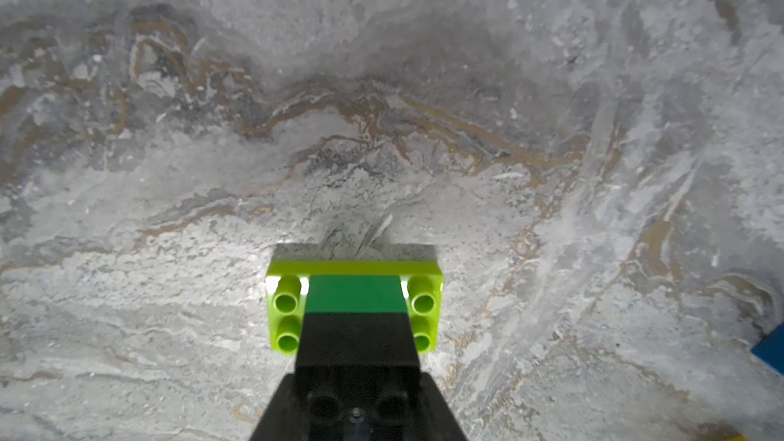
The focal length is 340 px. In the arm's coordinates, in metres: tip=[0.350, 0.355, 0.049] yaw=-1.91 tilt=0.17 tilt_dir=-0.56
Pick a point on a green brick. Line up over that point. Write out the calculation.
Green brick: pixel (355, 294)
Going straight down, the gripper lands at: (362, 394)
Gap right in the image ≈ -0.002 m
Gap up in the image ≈ 0.017 m
Image right, in the arm's axes = (cos(yaw), sin(yaw)) = (cos(-1.91), sin(-1.91)) = (-0.333, -0.943)
Image up, in the arm's axes = (-sin(yaw), cos(yaw)) = (0.943, -0.333)
Move = gap right × image right + gap up × image up = -0.002 × (-0.333, -0.943) + 0.017 × (0.943, -0.333) = (0.017, -0.004) m
New position = tip + move = (0.350, 0.355) + (0.017, -0.004) = (0.367, 0.351) m
Length of the move = √(0.017² + (-0.004)²) = 0.017 m
Lined up before moving (within 0.02 m)? 0.017 < 0.02, so yes
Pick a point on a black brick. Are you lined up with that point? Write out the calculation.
Black brick: pixel (357, 340)
Going straight down, the gripper lands at: (362, 394)
Gap right in the image ≈ -0.001 m
Gap up in the image ≈ 0.015 m
Image right, in the arm's axes = (cos(yaw), sin(yaw)) = (cos(-1.91), sin(-1.91)) = (-0.333, -0.943)
Image up, in the arm's axes = (-sin(yaw), cos(yaw)) = (0.943, -0.333)
Move = gap right × image right + gap up × image up = -0.001 × (-0.333, -0.943) + 0.015 × (0.943, -0.333) = (0.014, -0.004) m
New position = tip + move = (0.350, 0.355) + (0.014, -0.004) = (0.364, 0.351) m
Length of the move = √(0.014² + (-0.004)²) = 0.015 m
Lined up (within 0.02 m)? 0.015 < 0.02, so yes
